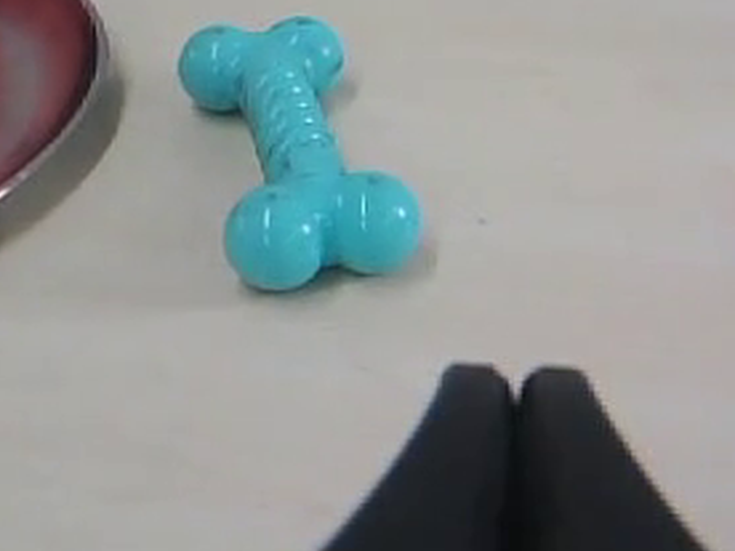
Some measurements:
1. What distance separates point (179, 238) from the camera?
approx. 43.5 cm
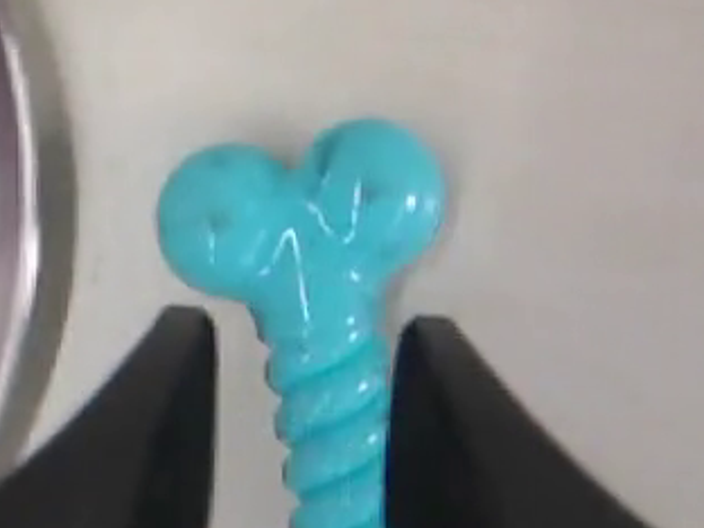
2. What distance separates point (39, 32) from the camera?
approx. 24.4 cm
